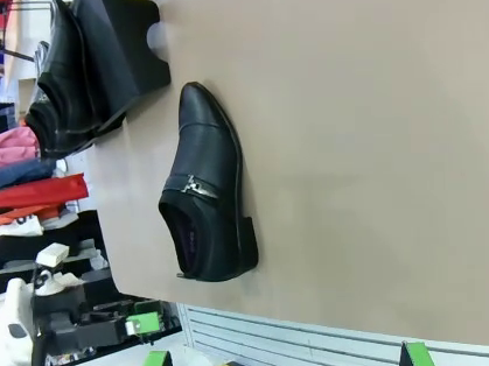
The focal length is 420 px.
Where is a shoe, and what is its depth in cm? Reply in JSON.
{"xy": [203, 192], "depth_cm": 51.4}
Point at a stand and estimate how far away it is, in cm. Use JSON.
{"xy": [121, 35], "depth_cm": 58.5}
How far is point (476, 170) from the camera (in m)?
0.316
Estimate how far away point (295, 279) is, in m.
0.515
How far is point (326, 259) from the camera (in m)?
0.468
